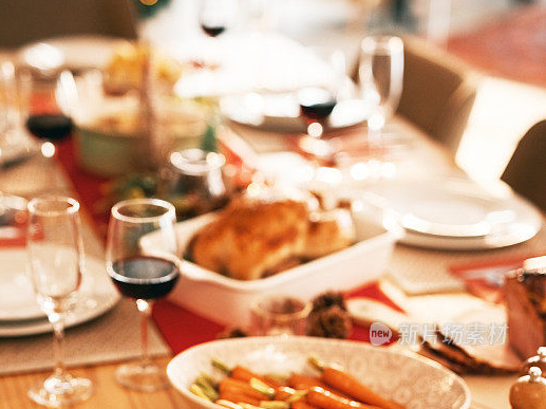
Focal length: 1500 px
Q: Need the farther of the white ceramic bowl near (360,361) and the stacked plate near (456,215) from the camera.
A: The stacked plate
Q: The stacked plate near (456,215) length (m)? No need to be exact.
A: Approximately 0.24 m
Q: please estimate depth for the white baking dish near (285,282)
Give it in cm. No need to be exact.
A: Approximately 174 cm
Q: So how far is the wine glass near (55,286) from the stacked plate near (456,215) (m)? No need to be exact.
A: Approximately 0.71 m
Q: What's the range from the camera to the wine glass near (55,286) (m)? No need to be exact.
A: Approximately 1.56 m
